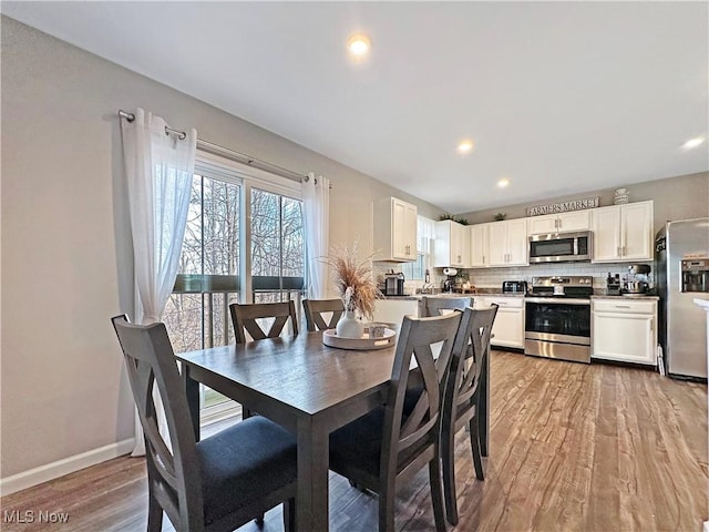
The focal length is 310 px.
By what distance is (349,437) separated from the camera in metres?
1.28

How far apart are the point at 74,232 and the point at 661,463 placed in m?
3.82

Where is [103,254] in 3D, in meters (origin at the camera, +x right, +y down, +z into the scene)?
(-1.59, -0.07, 1.97)

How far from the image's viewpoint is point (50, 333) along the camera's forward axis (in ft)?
5.83

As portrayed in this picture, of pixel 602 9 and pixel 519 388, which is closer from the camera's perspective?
pixel 602 9

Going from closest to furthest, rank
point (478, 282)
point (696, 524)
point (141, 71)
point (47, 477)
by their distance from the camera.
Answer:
point (696, 524)
point (47, 477)
point (141, 71)
point (478, 282)

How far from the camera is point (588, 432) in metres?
2.29

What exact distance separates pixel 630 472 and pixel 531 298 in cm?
305

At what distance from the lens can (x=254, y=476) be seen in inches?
40.7

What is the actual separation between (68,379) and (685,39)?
4.10 m

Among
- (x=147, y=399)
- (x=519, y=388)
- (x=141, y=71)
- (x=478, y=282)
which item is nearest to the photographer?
(x=147, y=399)

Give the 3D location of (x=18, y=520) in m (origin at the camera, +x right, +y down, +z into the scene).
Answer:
(-1.57, 1.19, 1.45)

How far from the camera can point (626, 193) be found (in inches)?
172

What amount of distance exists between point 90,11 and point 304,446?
235cm

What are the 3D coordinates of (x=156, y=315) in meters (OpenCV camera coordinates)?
(-1.33, 0.33, 2.08)

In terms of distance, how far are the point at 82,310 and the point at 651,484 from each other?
342 centimetres

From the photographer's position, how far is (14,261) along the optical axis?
5.51ft

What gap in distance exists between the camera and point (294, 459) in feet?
3.74

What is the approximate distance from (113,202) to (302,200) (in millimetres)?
1586

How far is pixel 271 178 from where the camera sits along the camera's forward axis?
295 cm

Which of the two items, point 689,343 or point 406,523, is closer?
point 406,523

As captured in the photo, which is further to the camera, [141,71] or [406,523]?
[141,71]

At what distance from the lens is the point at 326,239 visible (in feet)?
10.8
